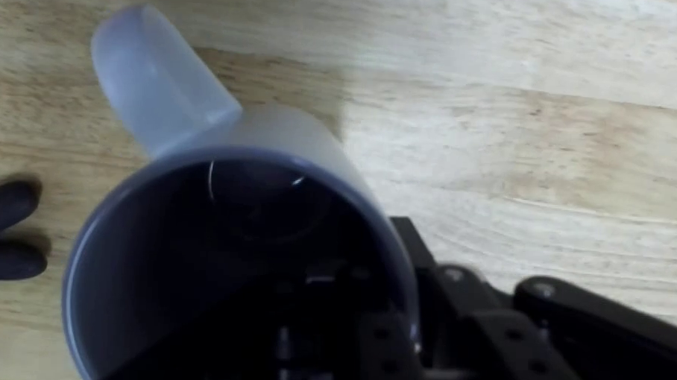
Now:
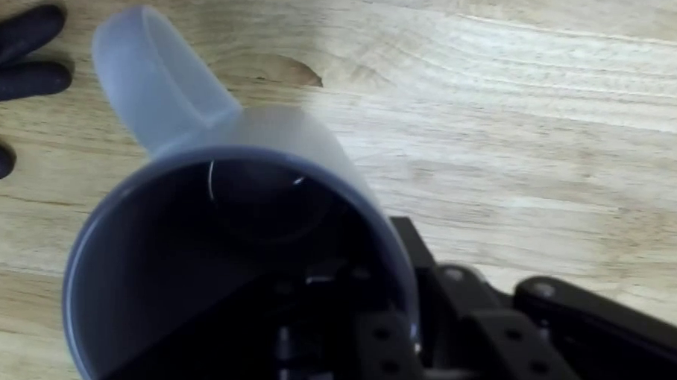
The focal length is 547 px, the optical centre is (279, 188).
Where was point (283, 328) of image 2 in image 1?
on the gripper
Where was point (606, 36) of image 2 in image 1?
[675, 223]
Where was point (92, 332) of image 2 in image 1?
on the gripper
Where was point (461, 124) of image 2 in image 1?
hidden
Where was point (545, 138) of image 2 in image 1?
hidden
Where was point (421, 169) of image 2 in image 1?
hidden
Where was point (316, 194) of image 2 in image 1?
moved
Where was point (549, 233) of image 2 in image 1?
out of view
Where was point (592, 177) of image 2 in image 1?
hidden
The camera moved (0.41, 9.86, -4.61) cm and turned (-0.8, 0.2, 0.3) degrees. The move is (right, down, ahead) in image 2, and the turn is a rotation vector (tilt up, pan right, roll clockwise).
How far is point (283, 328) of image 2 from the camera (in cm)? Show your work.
In image 1: it moves with the camera, so can't triangulate
Estimated depth ≈ 11.6 cm
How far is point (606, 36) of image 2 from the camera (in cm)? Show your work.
In image 1: (675, 223)
Lens distortion: small
With the camera's turn undone = (675, 223) rotated by (0.8, -0.2, -0.3) degrees = (672, 213)
Parallax in y = 213 − 36 = 177 px
Pixels from centre = 213 − 188 = 25 px
Depth = (focal length × move down − pixels from centre × move ahead) / parallax = (547 × 9.86 − 25 × (-4.61)) / 177 = (5393.42 − (-115.25)) / 177 = 5508.67 / 177 = 31.1 cm
